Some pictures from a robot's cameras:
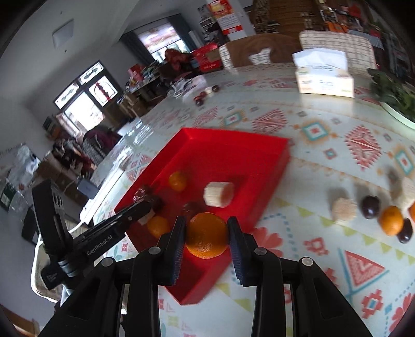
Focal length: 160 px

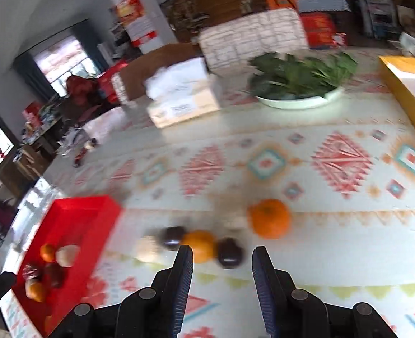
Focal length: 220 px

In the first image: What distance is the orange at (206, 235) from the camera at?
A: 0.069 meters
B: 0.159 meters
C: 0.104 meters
C
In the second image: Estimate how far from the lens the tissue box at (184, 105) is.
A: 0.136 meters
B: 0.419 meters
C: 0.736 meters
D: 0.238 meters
B
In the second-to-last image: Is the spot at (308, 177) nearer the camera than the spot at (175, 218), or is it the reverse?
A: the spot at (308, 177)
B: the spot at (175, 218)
A
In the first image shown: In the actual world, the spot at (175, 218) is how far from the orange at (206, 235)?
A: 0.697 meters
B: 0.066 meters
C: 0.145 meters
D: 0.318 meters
C
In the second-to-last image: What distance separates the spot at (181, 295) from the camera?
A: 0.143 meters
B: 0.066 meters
A
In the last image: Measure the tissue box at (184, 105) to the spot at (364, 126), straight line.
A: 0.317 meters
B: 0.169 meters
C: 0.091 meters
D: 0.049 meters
A
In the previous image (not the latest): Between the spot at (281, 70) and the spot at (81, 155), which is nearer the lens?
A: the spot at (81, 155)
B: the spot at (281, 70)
B
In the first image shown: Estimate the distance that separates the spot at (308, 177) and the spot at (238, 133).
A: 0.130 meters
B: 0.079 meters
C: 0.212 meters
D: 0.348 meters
A
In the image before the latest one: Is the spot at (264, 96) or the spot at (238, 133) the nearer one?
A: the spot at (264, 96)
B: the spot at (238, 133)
B
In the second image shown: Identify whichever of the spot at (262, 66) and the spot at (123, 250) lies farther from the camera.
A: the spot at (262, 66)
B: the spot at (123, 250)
A
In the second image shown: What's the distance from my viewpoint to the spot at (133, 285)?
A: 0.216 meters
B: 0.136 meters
A
